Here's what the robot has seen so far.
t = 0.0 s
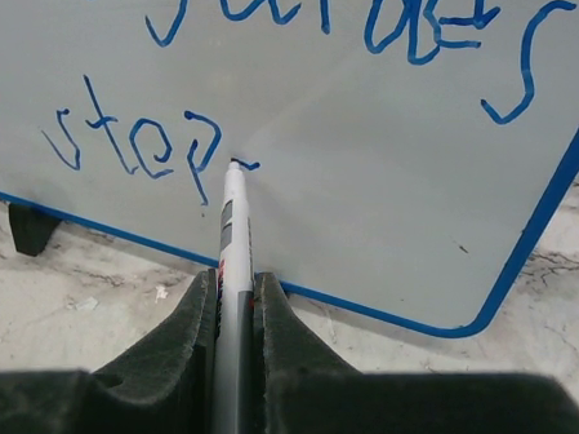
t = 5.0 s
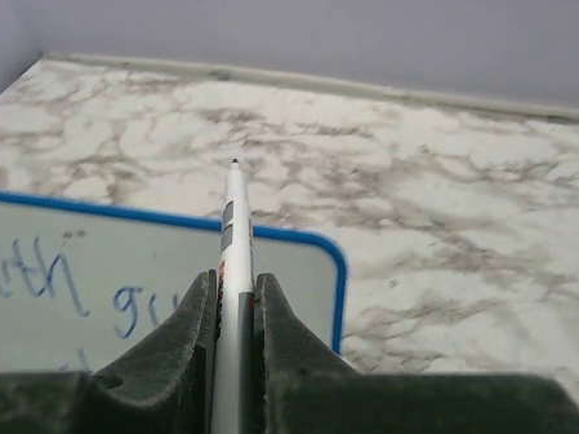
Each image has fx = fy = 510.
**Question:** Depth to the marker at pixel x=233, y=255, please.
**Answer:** Roughly 0.149 meters from the viewpoint.

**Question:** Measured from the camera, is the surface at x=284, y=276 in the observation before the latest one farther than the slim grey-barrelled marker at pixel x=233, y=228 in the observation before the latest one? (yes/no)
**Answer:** yes

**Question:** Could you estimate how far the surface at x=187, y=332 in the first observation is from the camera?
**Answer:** Roughly 0.102 meters from the viewpoint.

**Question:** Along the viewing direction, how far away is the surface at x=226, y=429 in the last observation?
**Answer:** Roughly 0.093 meters from the viewpoint.

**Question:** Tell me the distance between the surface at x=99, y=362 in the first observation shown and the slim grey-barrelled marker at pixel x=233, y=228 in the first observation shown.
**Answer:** I'd say 0.143 meters.

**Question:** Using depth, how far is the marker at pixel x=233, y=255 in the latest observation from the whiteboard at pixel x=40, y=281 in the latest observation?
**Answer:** Roughly 0.227 meters.

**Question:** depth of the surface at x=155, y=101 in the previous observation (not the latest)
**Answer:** The surface at x=155, y=101 in the previous observation (not the latest) sits about 0.194 meters away.

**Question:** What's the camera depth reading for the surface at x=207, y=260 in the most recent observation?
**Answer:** That's 0.281 meters.

